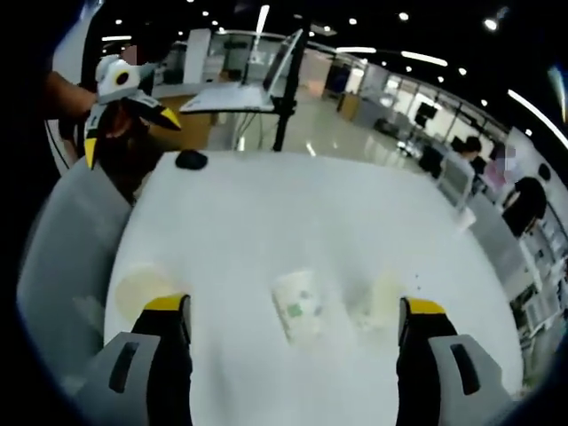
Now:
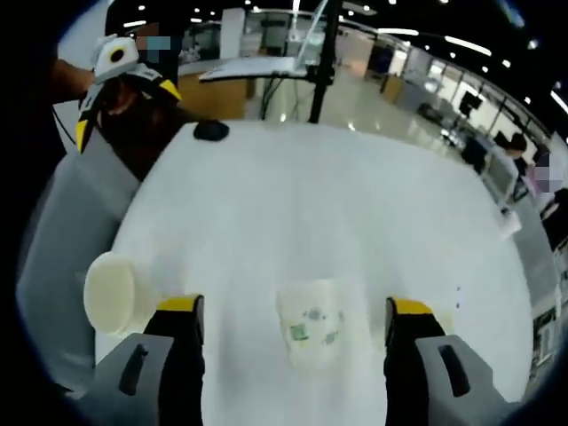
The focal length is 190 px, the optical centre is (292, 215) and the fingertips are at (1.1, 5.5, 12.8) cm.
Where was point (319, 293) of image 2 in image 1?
[304, 279]
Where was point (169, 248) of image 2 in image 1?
[164, 264]
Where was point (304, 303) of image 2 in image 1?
[294, 287]
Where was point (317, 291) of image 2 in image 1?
[302, 278]
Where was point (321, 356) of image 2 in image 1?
[313, 326]
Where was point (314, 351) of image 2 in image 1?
[307, 322]
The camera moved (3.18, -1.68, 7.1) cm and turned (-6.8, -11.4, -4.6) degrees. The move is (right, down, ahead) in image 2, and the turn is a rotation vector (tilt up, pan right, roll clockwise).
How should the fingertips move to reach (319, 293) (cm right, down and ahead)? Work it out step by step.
Same point in image 1: (304, 279)
Lens distortion: small
Corrected for the turn = (304, 279) rotated by (6.8, 11.4, 4.6) degrees = (338, 258)
Parallax in y = 258 − 293 = -35 px
Pixels from centre = 258 − 215 = 43 px
Depth = (focal length × move down − pixels from centre × move ahead) ÷ parallax = (190 × (-1.68) − 43 × 7.1) ÷ (-35) = (-319.2 − 305.3) ÷ (-35) = -624.5 ÷ (-35) = 17.8 cm
Right of the camera ≈ 2.7 cm
Down from the camera ≈ 7.8 cm
From the fingertips = (right, down, depth) − fingertips = (2.7, 7.8, 17.8) − (1.1, 5.5, 12.8) = (1.6, 2.3, 5.0) cm
Would the fingertips close on that exact spot? no
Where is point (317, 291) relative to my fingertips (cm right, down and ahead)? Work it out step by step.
Same point in image 1: (302, 278)
Lens distortion: small
Corrected for the turn = (302, 278) rotated by (6.8, 11.4, 4.6) degrees = (336, 257)
Parallax in y = 257 − 291 = -34 px
Pixels from centre = 257 − 215 = 42 px
Depth = (focal length × move down − pixels from centre × move ahead) ÷ parallax = (190 × (-1.68) − 42 × 7.1) ÷ (-34) = (-319.2 − 298.2) ÷ (-34) = -617.4 ÷ (-34) = 18.2 cm
Right of the camera ≈ 2.5 cm
Down from the camera ≈ 7.7 cm
From the fingertips = (right, down, depth) − fingertips = (2.5, 7.7, 18.2) − (1.1, 5.5, 12.8) = (1.4, 2.2, 5.4) cm
Would the fingertips close on that exact spot? no
